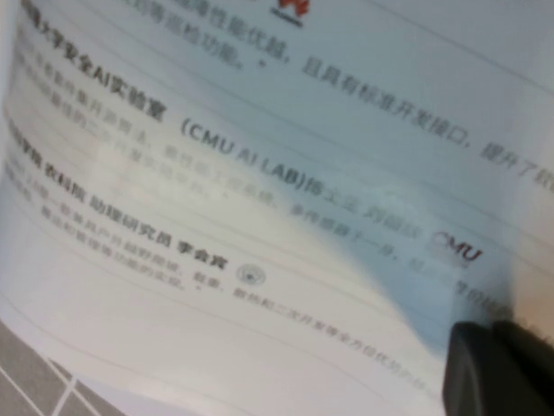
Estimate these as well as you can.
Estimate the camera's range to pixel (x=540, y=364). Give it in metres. 0.096 m.
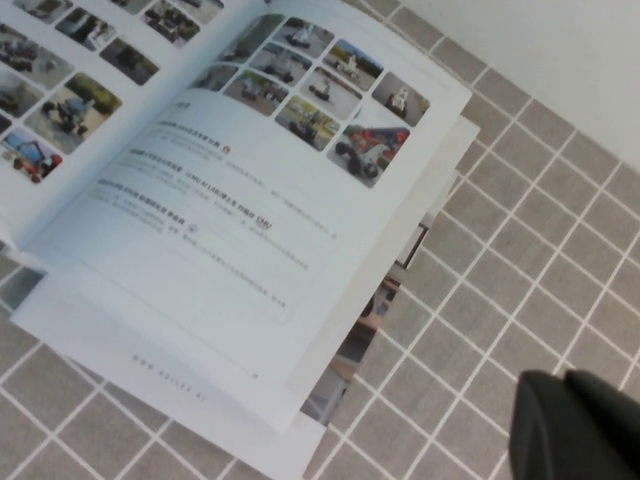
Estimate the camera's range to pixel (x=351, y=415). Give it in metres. 0.431 m.
